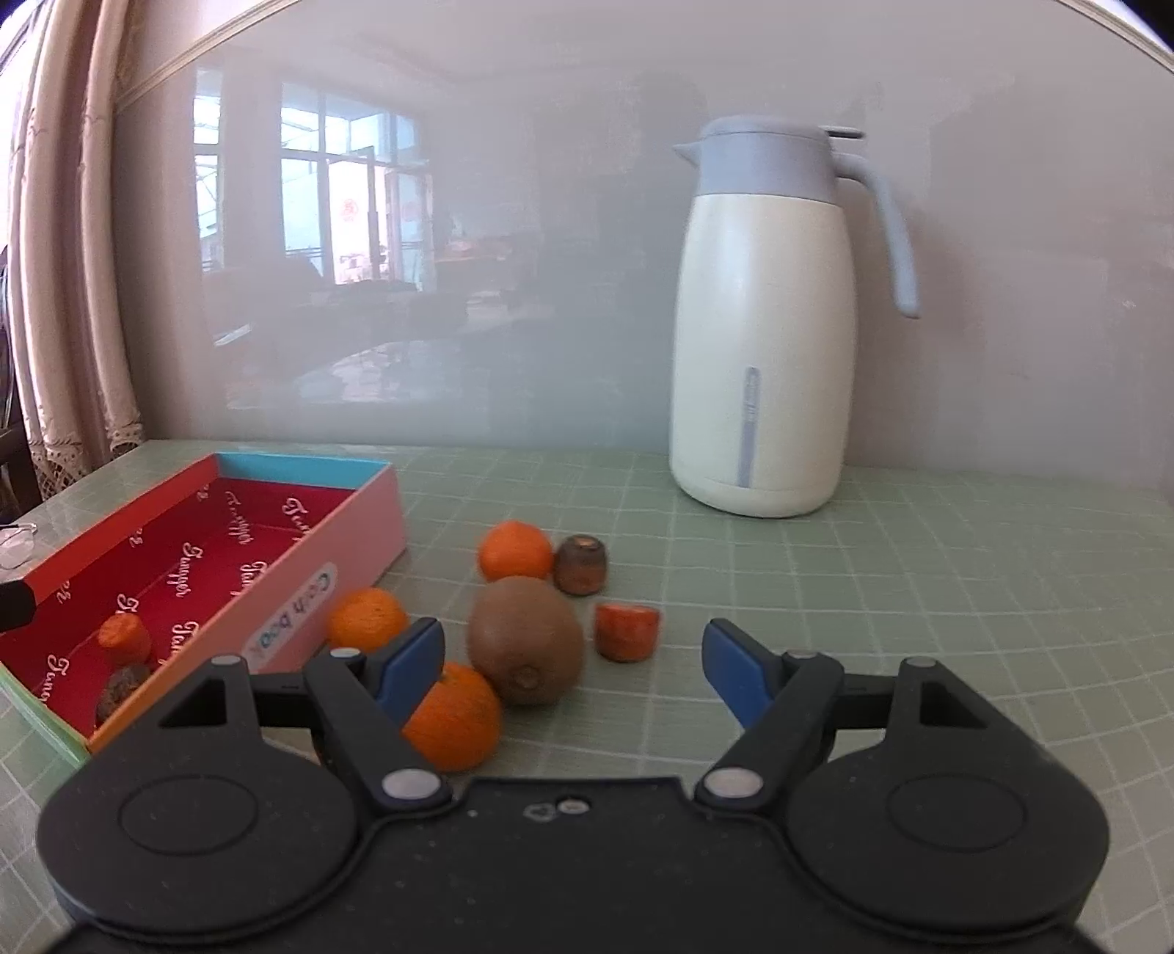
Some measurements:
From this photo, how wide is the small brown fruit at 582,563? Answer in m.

0.029 metres

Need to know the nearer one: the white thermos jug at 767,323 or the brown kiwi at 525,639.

the brown kiwi

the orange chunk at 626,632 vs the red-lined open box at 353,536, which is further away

the red-lined open box

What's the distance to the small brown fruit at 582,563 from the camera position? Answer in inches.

10.9 inches

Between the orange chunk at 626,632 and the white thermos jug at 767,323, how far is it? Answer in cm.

19.8 centimetres

